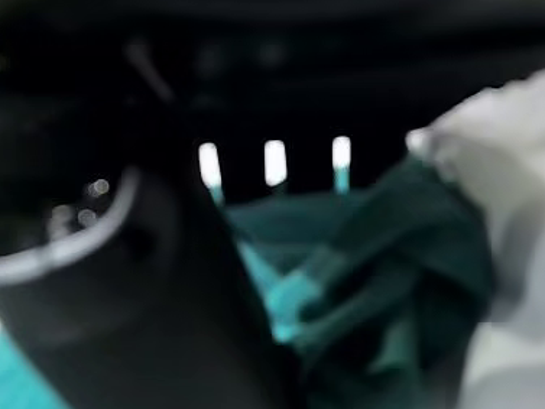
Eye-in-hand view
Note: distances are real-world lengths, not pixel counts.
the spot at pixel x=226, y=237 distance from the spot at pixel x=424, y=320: 6cm
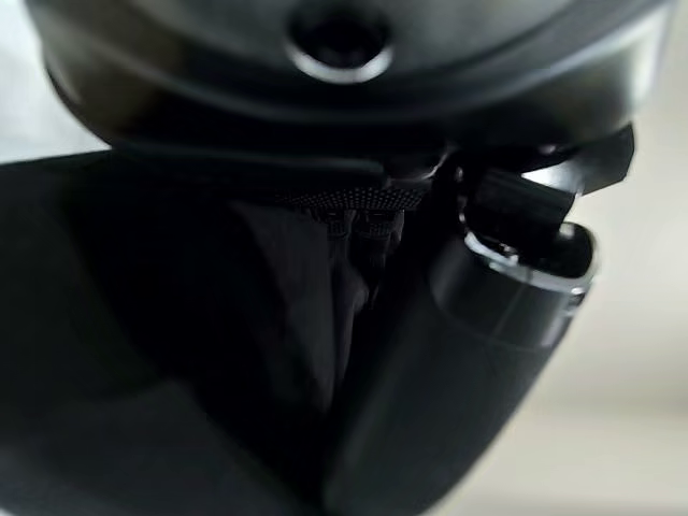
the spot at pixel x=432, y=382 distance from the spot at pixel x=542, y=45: 5cm
